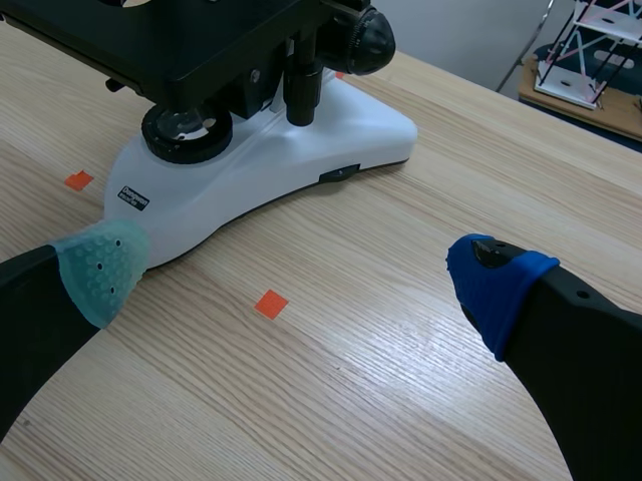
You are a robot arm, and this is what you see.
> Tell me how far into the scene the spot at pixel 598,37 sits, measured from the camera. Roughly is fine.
Depth: 91 centimeters.
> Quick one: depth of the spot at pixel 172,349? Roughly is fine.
28 centimeters.
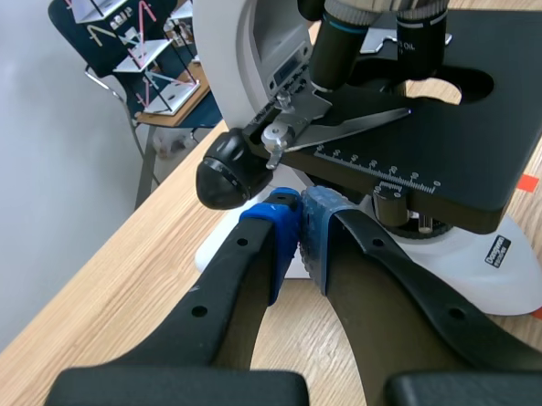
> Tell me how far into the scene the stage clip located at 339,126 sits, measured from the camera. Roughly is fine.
Depth: 19 centimeters.
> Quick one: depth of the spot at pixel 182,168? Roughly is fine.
51 centimeters.
